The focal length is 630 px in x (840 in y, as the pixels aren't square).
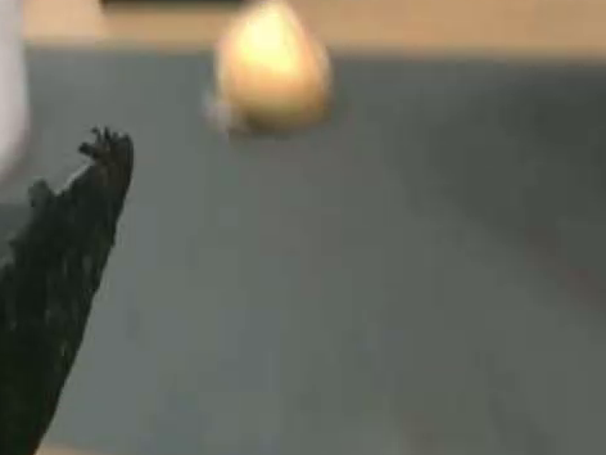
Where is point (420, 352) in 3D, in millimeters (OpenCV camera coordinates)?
(51, 40, 274)

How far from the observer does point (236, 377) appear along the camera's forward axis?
0.277 meters

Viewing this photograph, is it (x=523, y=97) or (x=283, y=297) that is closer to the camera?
(x=283, y=297)

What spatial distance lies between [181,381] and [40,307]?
0.616 ft

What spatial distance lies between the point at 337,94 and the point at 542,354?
0.902ft

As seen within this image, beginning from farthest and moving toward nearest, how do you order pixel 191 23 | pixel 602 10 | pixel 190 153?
pixel 191 23, pixel 602 10, pixel 190 153

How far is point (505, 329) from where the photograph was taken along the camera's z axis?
27.8cm

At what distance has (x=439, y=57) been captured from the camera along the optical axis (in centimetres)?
54.5

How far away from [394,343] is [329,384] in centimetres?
3.4

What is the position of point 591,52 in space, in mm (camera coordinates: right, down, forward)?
(250, -114, 520)

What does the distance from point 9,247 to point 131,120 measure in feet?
1.398

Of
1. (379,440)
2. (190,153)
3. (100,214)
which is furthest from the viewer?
(190,153)

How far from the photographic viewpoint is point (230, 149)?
0.445 metres

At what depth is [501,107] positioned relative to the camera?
45.1 cm

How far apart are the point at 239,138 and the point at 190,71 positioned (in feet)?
0.477

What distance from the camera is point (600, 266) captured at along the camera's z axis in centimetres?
30.2

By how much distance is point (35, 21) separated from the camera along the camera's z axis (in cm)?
79.5

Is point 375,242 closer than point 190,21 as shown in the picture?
Yes

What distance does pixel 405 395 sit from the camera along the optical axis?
25.8 cm

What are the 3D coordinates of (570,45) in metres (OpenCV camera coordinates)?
(0.239, -0.122, 0.537)

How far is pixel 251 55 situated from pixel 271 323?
0.566 ft

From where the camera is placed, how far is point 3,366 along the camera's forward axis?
0.087 meters
